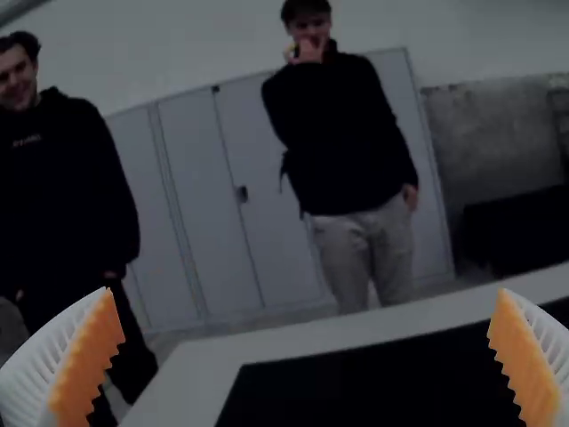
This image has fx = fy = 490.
**Question:** In three-dimensional space, how far apart are the spot at (x=444, y=136) and the spot at (x=547, y=151) (feet)? Roughly is fine. Reply in plain English.
**Answer:** The actual distance between the spot at (x=444, y=136) and the spot at (x=547, y=151) is close to 3 ft.

**Question:** In three-dimensional space, how far apart are the spot at (x=214, y=187) and the spot at (x=193, y=61) (feet)? Roughly is fine. Reply in plain English.
**Answer:** The actual distance between the spot at (x=214, y=187) and the spot at (x=193, y=61) is close to 3 ft.

**Question:** In three-dimensional space, how far apart are the spot at (x=356, y=37) and the spot at (x=29, y=407) (feet)? Roughly is fine. Reply in plain English.
**Answer:** The actual distance between the spot at (x=356, y=37) and the spot at (x=29, y=407) is close to 13 ft.

**Question:** What's the distance to the spot at (x=320, y=43) from the camera position (feet)? Roughly is fine. Reply in plain English.
**Answer:** From where the picture was taken, the spot at (x=320, y=43) is about 5 ft away.

**Question:** How far off is the spot at (x=193, y=61) from whoever took this picture (feet)? Roughly is fine. Reply in plain English.
**Answer:** The distance between the lens and the spot at (x=193, y=61) is 12 ft.

**Question:** What margin of depth does the spot at (x=356, y=37) have over the spot at (x=29, y=407) (feet)? Roughly is fine. Reply in plain English.
**Answer:** The camera's distance to the spot at (x=356, y=37) is greater than its distance to the spot at (x=29, y=407) by 12 ft.

**Question:** Is the spot at (x=547, y=151) less than 7 ft out from the lens? Write 1 for yes and 0 for no.
**Answer:** 0

